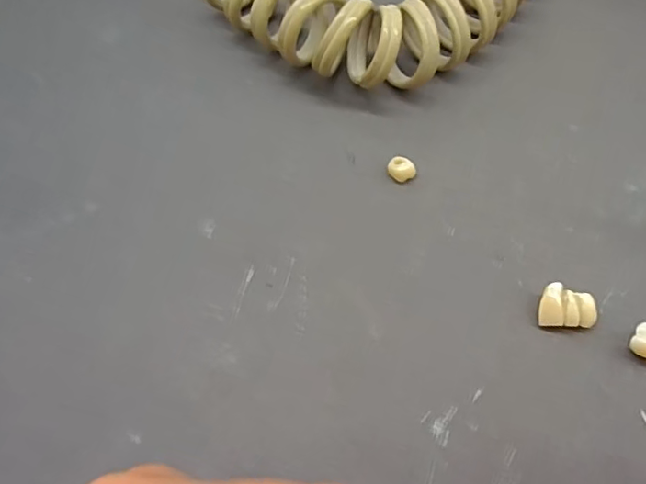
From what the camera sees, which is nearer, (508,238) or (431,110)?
(508,238)

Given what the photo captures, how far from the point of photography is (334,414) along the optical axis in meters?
0.186

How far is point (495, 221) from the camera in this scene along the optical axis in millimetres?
202

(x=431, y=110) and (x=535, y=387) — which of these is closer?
(x=535, y=387)

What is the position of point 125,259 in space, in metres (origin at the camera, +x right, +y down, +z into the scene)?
(-0.072, 0.006, 0.219)

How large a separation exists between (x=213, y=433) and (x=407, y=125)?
136mm

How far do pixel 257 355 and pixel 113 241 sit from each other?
7.4 centimetres

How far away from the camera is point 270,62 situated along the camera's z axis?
25.2cm

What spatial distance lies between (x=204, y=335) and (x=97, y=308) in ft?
0.136

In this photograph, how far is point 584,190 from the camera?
0.205 meters

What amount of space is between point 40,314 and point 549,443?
0.587 feet

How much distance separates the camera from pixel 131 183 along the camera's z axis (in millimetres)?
232

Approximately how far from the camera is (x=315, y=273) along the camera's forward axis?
0.207m

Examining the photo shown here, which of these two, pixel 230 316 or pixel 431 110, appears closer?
pixel 230 316

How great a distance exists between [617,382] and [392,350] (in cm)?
7.6

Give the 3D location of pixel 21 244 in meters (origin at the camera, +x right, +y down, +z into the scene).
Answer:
(-0.110, 0.000, 0.224)

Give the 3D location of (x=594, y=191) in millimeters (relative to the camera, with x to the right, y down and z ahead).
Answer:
(107, -20, 205)

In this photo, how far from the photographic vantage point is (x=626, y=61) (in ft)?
0.746

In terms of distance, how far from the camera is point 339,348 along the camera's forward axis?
0.637 feet

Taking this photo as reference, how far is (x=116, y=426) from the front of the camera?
193 millimetres

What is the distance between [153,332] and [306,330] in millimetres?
54

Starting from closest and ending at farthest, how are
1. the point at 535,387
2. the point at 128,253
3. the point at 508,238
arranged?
the point at 535,387 → the point at 508,238 → the point at 128,253

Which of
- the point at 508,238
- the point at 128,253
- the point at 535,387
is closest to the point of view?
the point at 535,387
